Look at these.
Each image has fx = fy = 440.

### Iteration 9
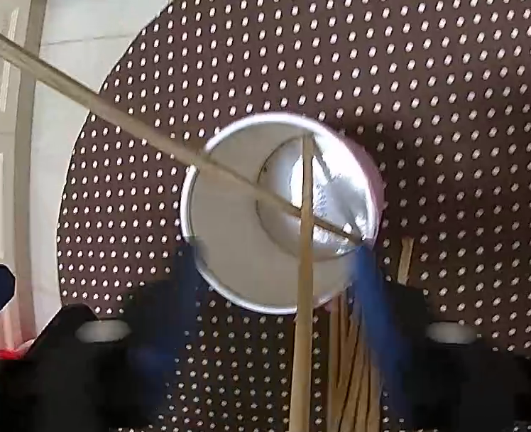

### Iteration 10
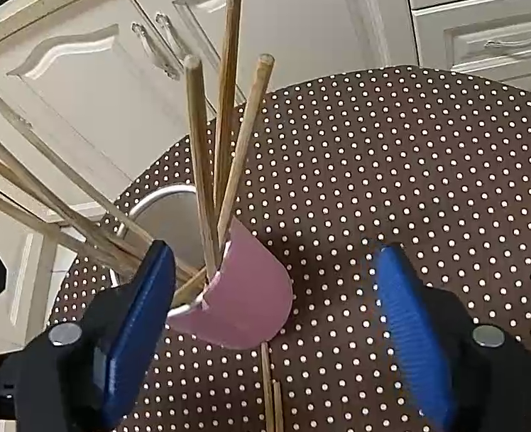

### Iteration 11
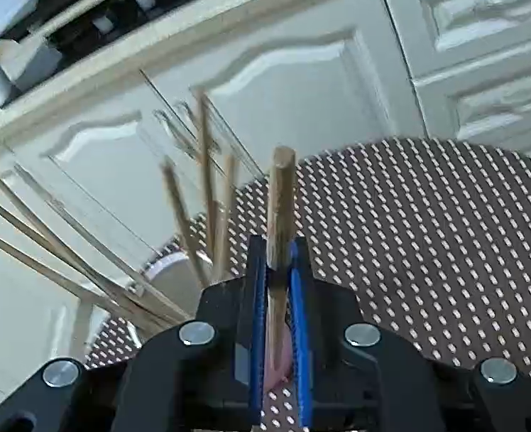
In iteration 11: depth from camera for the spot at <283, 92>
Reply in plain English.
Depth: 71 centimeters.

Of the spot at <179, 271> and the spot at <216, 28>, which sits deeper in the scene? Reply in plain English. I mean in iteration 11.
It's the spot at <216, 28>.

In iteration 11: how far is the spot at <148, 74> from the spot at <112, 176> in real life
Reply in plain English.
Close to 30 centimeters.

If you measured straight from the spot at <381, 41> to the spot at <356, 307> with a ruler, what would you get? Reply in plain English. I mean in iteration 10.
I'd say 53 centimeters.

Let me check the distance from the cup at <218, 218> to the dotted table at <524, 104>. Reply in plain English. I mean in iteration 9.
Looks like 19 centimeters.

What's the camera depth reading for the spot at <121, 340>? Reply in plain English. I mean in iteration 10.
It's about 9 centimeters away.

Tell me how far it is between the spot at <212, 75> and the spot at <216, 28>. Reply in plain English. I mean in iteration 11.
About 10 centimeters.

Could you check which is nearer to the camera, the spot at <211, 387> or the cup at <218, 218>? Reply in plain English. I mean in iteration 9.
That would be the cup at <218, 218>.

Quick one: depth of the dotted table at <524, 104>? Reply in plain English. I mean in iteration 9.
The camera is 23 centimeters from the dotted table at <524, 104>.

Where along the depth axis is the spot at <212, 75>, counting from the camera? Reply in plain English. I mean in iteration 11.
The depth is 68 centimeters.

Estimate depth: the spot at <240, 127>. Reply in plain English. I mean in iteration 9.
Its depth is about 17 centimeters.

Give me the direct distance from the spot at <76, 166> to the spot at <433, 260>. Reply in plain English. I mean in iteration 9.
I get 27 centimeters.

